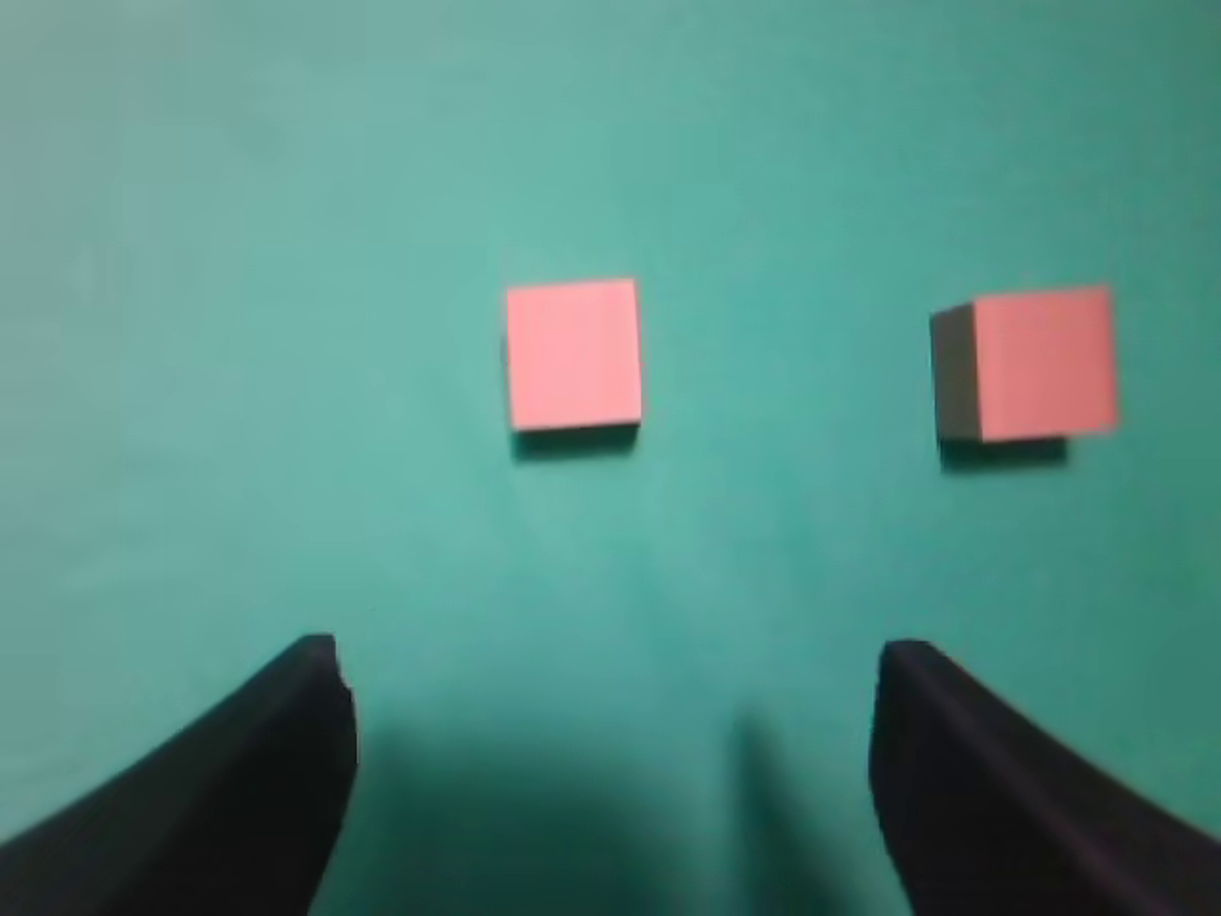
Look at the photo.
In the camera image, which way should you move to go from the square pink block located at (575, 333) toward the cube located at (1023, 361), right or left?
Answer: right
Working rightmost-first in the camera view, which should be grasped before the other, the cube located at (1023, 361) or the square pink block located at (575, 333)?
Answer: the cube
